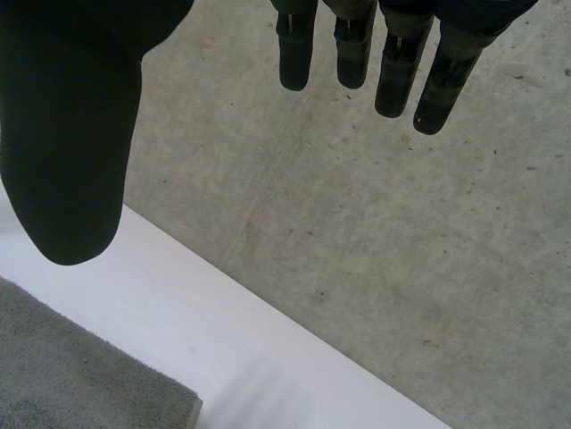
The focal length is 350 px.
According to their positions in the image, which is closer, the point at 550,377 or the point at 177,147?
the point at 550,377

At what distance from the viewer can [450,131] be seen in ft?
1.948

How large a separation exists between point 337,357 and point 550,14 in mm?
662

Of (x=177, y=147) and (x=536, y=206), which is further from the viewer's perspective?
(x=177, y=147)

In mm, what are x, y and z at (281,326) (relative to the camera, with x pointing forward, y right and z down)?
(655, -2, 214)

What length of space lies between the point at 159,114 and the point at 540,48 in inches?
28.45

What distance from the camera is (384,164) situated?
63.3 centimetres

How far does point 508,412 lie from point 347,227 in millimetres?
407

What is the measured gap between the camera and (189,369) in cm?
45.0

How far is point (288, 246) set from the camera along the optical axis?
699mm

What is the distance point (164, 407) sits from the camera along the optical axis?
13.28 inches

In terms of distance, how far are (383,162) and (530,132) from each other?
0.231 m

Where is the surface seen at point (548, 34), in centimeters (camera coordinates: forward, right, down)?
(54.2, 41.4, -27.5)

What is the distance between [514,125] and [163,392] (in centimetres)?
62.6

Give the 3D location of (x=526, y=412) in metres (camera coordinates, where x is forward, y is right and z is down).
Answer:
(0.574, 0.402, 0.330)

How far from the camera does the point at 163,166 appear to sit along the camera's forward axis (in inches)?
31.02

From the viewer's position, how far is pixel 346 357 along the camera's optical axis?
2.169ft

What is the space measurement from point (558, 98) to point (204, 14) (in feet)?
2.201

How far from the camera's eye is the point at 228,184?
0.737m

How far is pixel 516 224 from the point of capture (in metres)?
0.567
